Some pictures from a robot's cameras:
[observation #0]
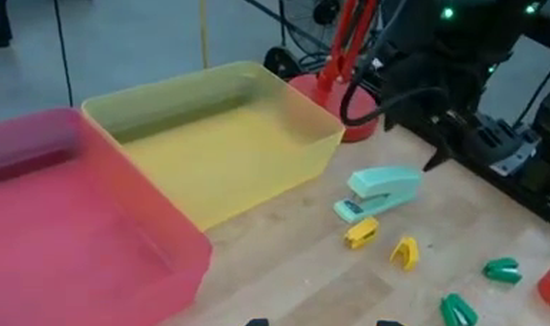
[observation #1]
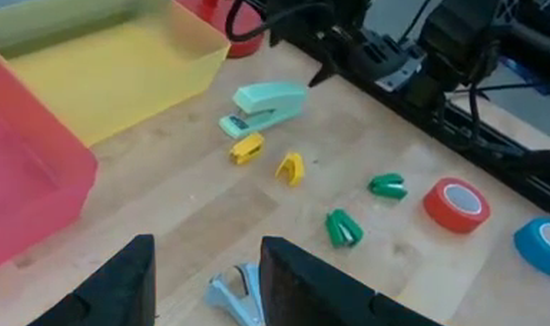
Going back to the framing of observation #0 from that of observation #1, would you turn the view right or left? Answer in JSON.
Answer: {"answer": "left"}
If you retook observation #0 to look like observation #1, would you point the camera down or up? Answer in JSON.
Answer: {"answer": "down"}
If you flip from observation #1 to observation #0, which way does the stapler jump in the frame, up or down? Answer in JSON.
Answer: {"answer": "down"}
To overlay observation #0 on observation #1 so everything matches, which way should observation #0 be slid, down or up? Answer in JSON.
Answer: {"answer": "up"}
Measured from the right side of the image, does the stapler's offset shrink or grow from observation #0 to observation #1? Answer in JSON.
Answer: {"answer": "grow"}
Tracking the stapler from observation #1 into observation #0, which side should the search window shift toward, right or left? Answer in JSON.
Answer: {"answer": "right"}
